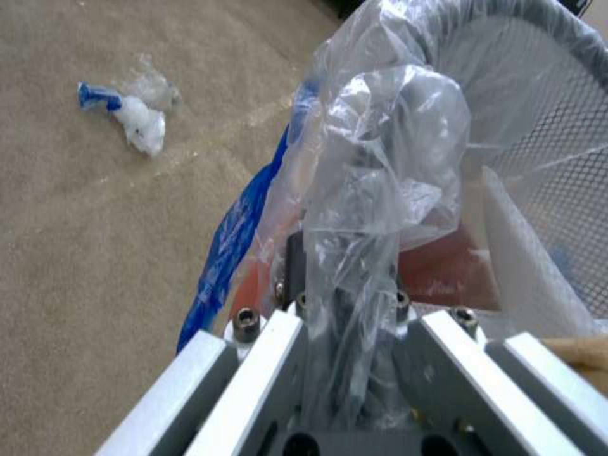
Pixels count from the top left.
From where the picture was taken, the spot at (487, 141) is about 7 inches away.
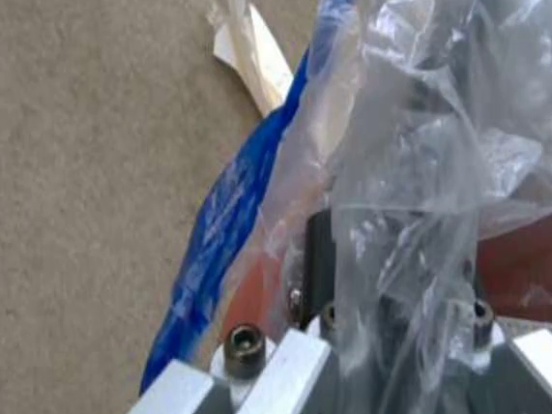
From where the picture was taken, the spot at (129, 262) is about 18 inches away.
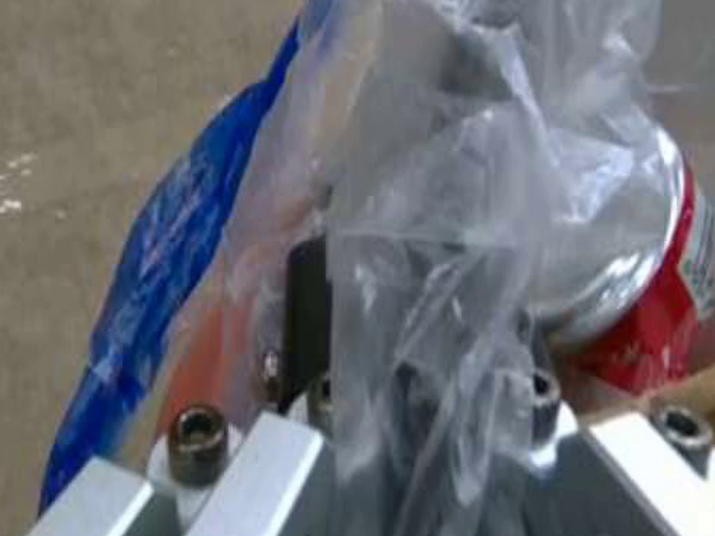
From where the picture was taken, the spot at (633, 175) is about 5 inches away.
